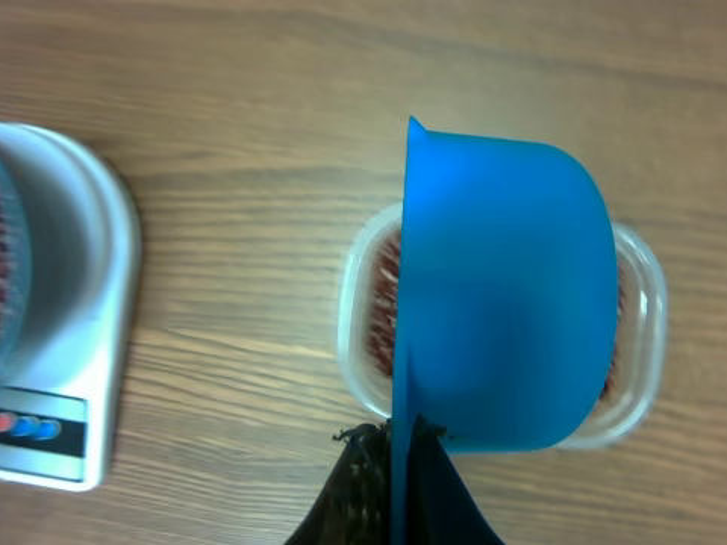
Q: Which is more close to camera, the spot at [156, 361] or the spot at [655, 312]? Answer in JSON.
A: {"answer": "spot at [655, 312]"}
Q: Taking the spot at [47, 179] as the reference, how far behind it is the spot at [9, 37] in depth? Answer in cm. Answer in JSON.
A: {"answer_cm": 5.6}
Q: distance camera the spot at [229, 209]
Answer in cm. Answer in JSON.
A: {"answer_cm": 32.9}
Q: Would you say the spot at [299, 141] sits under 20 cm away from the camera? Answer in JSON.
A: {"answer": false}
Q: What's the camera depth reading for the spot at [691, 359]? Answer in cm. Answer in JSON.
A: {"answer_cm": 28.9}
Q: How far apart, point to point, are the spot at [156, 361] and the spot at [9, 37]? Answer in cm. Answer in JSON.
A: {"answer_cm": 24.1}
